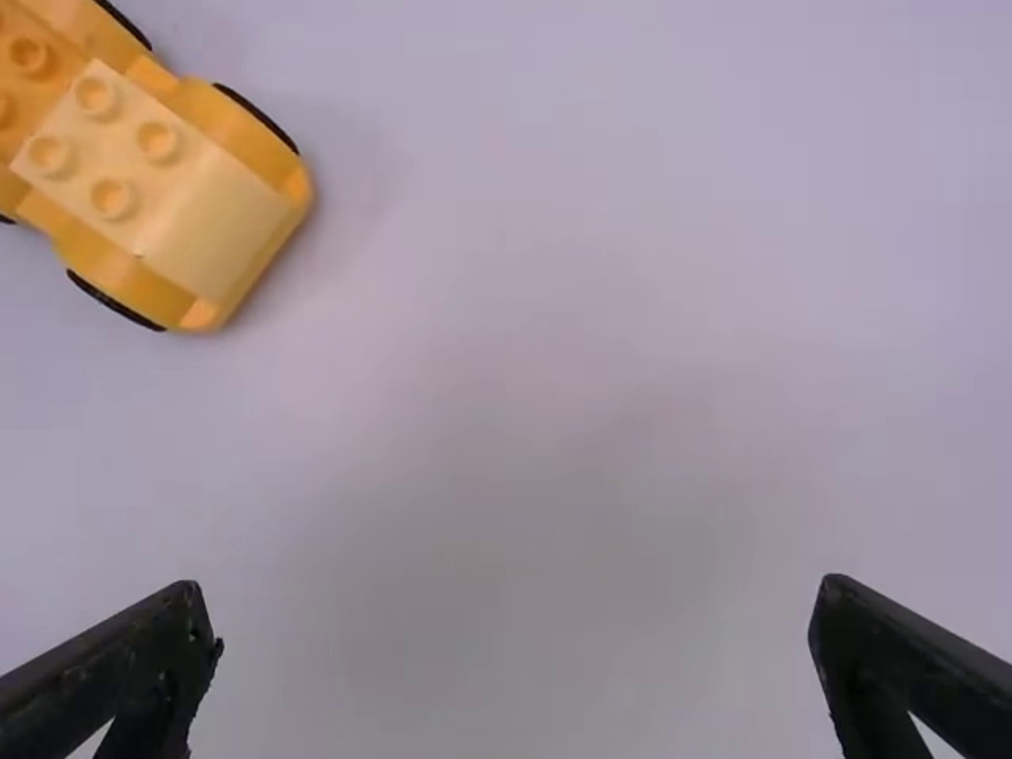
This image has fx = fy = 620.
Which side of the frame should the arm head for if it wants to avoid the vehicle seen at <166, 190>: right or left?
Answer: right
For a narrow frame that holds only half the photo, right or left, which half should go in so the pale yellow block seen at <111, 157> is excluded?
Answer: right
